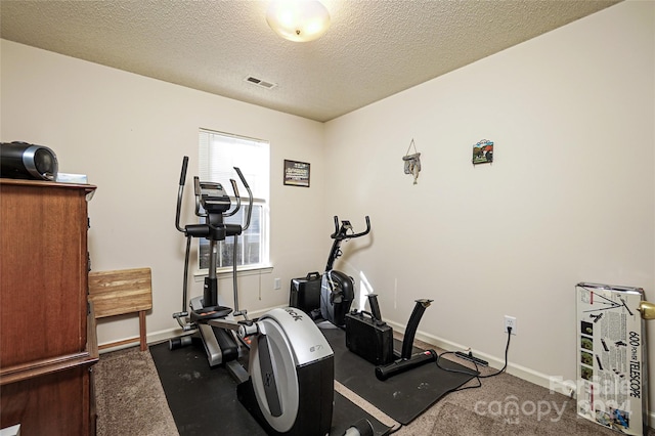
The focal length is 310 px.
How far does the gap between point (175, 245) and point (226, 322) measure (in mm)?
1239

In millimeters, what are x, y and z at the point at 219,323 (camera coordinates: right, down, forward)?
(-804, 789, 2273)

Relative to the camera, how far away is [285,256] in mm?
3828

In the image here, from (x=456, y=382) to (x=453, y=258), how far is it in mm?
989

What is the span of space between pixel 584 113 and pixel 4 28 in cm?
400

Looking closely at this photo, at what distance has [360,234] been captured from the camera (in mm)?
3273

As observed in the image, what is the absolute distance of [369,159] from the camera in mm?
3525

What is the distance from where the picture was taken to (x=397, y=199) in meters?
3.21

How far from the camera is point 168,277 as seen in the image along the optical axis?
9.82ft

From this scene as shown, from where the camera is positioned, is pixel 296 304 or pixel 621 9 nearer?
pixel 621 9

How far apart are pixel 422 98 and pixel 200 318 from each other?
2.84m

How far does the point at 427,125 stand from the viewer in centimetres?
293

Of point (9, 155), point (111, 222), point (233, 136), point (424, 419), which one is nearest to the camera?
point (9, 155)

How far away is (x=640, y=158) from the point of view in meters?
1.80

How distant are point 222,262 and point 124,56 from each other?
6.87 ft

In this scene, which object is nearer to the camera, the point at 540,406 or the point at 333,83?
the point at 540,406

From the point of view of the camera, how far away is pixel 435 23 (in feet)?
6.70

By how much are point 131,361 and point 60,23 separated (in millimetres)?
2550

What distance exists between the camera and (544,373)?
218cm

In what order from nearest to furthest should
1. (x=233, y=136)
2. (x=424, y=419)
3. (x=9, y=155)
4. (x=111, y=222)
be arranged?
(x=9, y=155)
(x=424, y=419)
(x=111, y=222)
(x=233, y=136)

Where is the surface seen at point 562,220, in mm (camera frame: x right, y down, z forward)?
(1616, 18, 2100)

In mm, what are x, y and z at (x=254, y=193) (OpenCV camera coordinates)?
(-866, -285, 3611)
